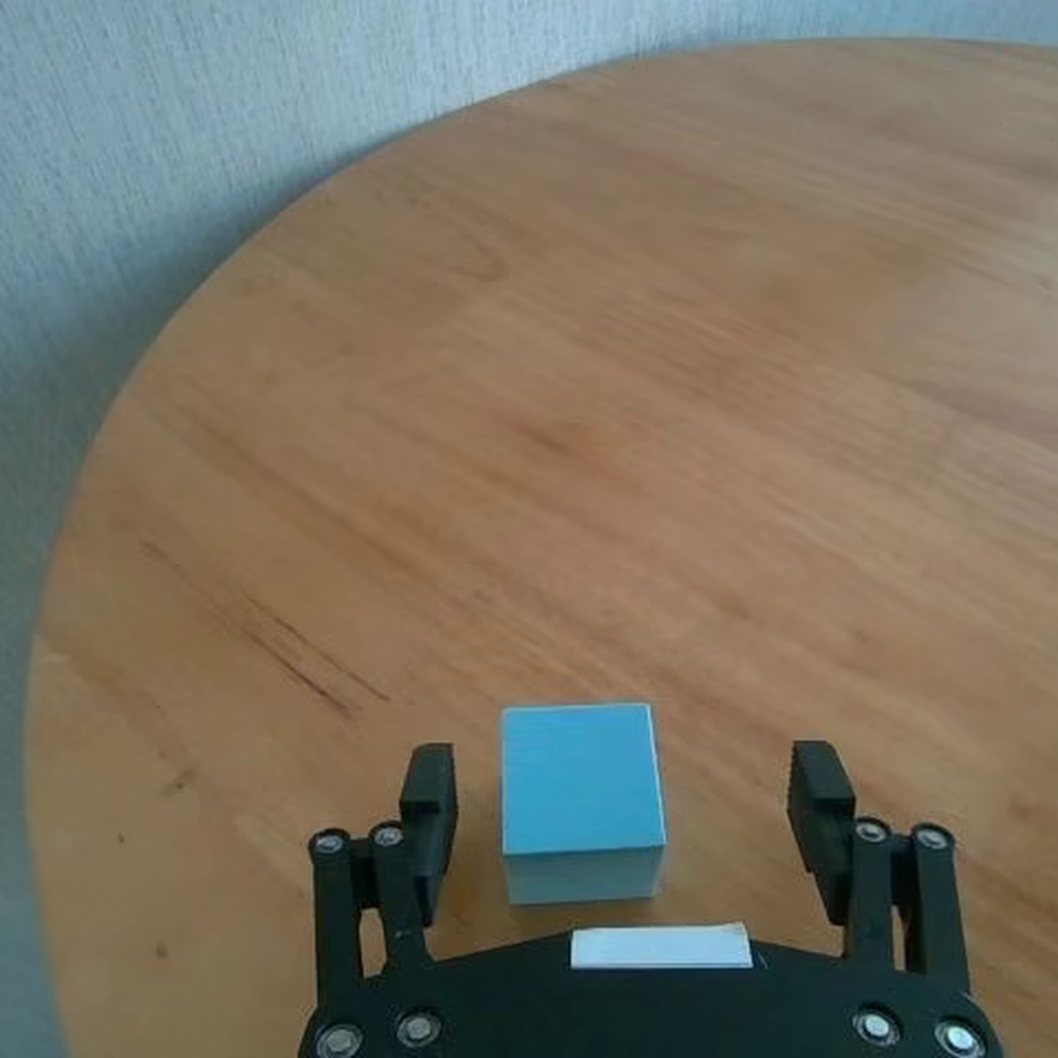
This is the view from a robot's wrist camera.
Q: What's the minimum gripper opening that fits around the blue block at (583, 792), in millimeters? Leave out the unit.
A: 30
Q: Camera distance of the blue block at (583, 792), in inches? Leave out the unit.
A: 6
